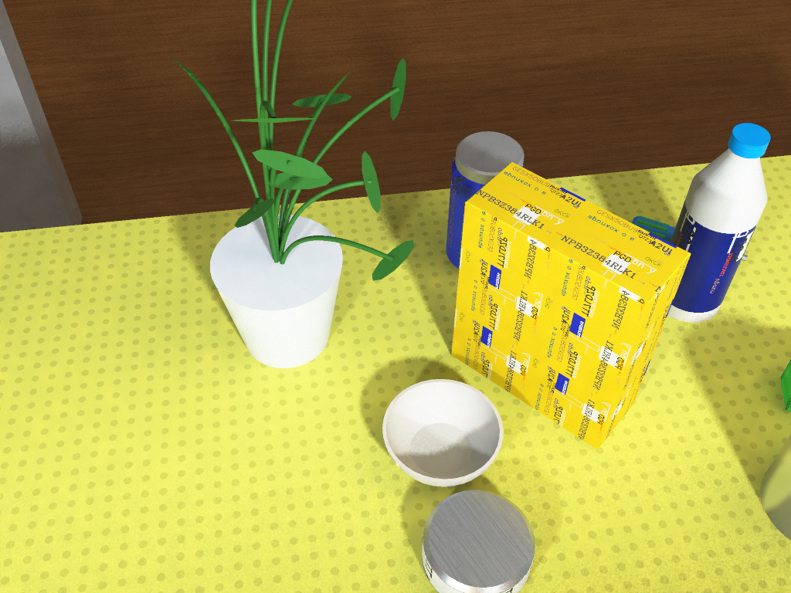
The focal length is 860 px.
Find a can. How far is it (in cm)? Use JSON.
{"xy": [477, 544], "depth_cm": 64.8}
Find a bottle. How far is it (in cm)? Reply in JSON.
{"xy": [719, 223], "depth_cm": 73.9}
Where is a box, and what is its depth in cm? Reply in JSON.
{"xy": [561, 300], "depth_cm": 65.6}
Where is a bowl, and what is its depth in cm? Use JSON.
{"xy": [443, 432], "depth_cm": 74.9}
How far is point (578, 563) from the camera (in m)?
0.676
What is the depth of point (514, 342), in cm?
72.8
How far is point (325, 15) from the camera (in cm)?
276.4
